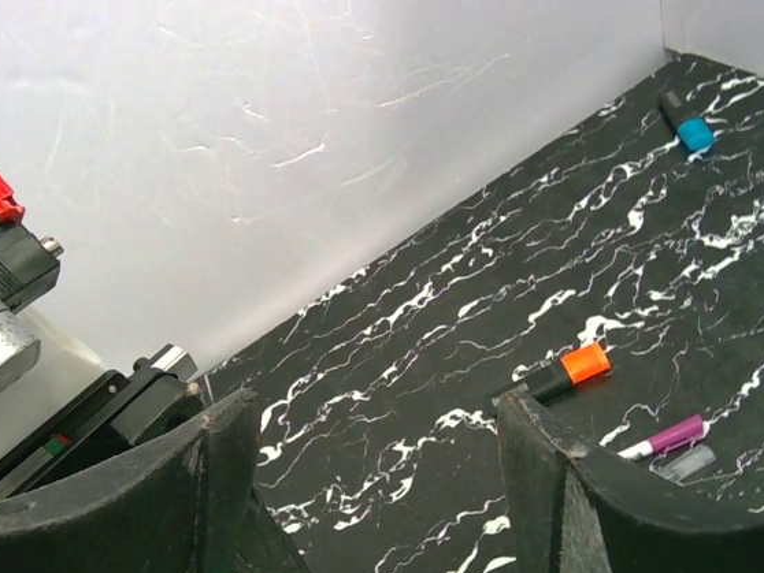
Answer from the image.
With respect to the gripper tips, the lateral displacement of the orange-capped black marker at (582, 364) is 15.5 cm right.
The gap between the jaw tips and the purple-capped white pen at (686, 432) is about 35.6 cm.
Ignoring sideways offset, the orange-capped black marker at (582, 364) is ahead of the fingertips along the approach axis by 21.1 cm.
